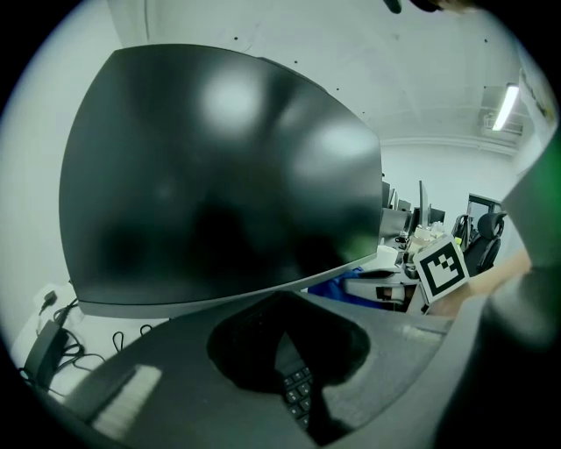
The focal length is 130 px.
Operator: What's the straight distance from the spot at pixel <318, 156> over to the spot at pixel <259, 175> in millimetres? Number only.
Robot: 96
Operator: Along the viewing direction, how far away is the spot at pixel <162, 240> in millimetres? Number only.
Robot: 98
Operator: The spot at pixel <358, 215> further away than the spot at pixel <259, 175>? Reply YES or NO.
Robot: YES
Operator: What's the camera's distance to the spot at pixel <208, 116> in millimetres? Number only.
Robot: 101
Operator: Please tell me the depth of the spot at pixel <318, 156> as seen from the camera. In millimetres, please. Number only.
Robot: 174
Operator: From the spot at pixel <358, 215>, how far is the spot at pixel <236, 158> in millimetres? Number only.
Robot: 235
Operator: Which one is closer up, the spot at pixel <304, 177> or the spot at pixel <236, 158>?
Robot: spot at pixel <236, 158>
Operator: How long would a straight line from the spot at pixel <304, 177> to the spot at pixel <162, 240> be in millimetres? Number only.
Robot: 174
